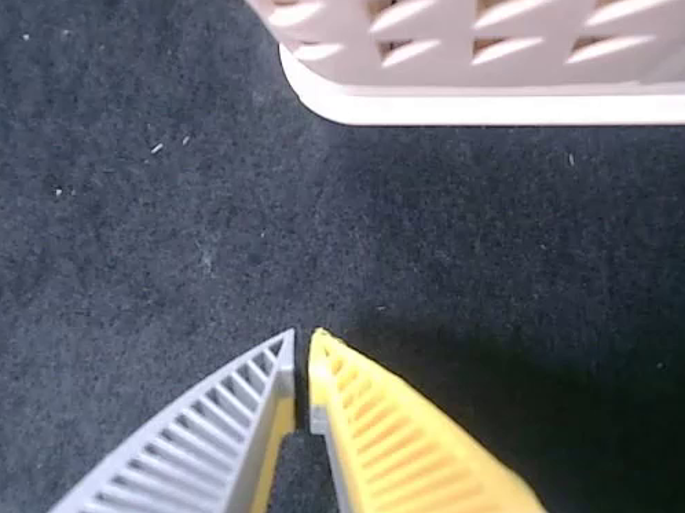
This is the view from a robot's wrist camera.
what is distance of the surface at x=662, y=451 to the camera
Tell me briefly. Close to 0.125 meters.
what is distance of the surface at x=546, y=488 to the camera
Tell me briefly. Close to 0.128 meters.
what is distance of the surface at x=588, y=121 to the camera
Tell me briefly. Close to 0.129 meters.
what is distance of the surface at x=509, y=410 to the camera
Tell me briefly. Close to 0.130 meters.
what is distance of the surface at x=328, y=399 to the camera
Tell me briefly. Close to 0.110 meters.
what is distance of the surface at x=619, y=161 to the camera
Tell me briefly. Close to 0.129 meters.
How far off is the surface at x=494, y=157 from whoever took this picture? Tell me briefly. The camera is 0.133 meters from the surface at x=494, y=157.
